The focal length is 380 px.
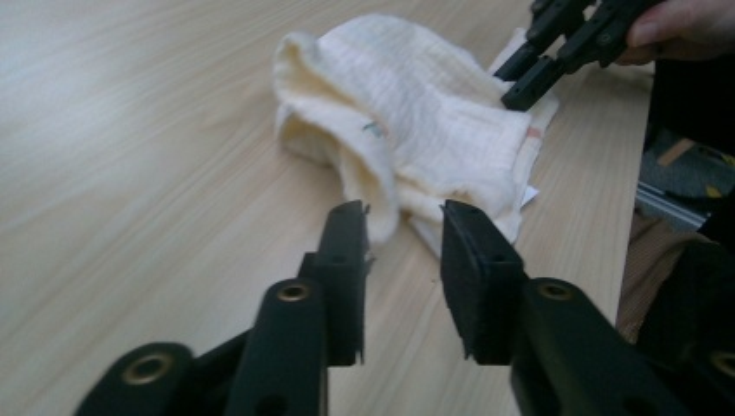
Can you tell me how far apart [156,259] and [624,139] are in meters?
0.320

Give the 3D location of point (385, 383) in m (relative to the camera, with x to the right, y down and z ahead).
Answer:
(0.008, 0.073, 0.154)

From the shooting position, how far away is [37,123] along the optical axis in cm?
20.8

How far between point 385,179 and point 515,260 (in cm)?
10.5

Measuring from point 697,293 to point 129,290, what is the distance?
0.355 m

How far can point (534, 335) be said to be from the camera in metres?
0.065

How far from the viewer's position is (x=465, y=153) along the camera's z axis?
9.10 inches

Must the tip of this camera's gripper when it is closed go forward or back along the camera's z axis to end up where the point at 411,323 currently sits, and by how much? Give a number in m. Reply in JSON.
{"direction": "forward", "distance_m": 0.058}

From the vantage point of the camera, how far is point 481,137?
0.790 feet

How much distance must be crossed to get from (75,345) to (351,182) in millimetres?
131

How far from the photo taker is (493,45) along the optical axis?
0.334m

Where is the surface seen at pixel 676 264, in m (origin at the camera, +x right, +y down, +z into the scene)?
(0.243, 0.045, 0.291)

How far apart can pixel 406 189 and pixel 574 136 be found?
155mm

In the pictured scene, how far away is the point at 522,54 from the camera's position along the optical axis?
0.874ft

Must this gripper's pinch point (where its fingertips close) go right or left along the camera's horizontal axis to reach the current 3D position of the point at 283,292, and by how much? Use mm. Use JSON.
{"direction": "left", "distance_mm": 26}

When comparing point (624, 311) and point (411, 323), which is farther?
point (624, 311)

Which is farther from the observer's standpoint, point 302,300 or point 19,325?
point 19,325

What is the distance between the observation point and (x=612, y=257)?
21.0cm

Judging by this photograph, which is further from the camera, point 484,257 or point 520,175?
point 520,175

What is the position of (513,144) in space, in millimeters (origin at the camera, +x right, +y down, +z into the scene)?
(95, -40, 240)

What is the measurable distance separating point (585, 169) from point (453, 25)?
0.185m

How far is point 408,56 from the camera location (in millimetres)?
245

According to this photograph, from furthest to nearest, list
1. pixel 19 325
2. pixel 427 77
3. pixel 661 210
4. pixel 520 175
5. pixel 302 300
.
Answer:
pixel 661 210
pixel 427 77
pixel 520 175
pixel 19 325
pixel 302 300

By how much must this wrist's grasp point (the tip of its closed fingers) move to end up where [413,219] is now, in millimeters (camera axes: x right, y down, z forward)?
(15, 0, 88)

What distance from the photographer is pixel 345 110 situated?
7.41 inches

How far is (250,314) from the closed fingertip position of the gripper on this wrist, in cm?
8.8

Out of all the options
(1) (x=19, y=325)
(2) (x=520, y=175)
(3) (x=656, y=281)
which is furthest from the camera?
(3) (x=656, y=281)
